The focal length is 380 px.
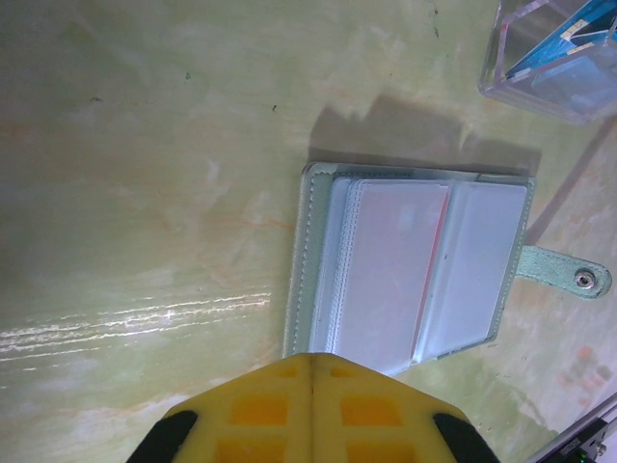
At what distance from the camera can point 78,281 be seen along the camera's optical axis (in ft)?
0.346

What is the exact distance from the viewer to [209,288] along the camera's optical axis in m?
0.128

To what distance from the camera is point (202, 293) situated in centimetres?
12.7

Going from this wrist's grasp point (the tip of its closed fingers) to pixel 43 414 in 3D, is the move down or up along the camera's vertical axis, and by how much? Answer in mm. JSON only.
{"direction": "down", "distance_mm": 24}

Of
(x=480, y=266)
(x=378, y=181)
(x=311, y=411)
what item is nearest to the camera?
(x=311, y=411)

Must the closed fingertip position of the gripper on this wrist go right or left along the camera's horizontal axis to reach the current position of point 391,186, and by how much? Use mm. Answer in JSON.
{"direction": "right", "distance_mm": 31}

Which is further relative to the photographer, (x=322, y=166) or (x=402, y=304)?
(x=402, y=304)

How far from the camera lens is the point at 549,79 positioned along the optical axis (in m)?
0.173

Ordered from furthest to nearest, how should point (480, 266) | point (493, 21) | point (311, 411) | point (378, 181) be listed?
point (480, 266)
point (493, 21)
point (378, 181)
point (311, 411)

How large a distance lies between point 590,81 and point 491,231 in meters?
0.085

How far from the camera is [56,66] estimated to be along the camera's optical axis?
0.089 metres

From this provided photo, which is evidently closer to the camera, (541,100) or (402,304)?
(402,304)

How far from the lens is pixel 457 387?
24.5 cm

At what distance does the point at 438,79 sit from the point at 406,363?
0.435 feet

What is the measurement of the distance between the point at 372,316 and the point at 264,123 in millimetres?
91

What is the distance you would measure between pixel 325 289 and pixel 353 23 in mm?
95

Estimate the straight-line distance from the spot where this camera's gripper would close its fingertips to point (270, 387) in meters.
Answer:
0.024

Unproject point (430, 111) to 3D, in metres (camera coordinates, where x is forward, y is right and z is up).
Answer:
(0.161, 0.052, 0.051)

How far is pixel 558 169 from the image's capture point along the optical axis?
236mm

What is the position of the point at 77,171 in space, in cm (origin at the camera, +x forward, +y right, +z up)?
(9.8, -6.0, 1.6)

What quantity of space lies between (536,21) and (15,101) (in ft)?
0.700

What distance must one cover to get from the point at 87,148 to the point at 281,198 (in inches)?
2.39

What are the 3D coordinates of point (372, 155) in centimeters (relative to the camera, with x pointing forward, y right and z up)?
(15.1, 2.5, 3.0)

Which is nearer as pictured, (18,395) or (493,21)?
(18,395)

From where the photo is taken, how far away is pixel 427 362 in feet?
0.712

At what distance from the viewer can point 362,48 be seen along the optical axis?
0.134 metres

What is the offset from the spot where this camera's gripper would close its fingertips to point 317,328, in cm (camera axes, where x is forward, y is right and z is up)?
(5.2, 0.2, -0.8)
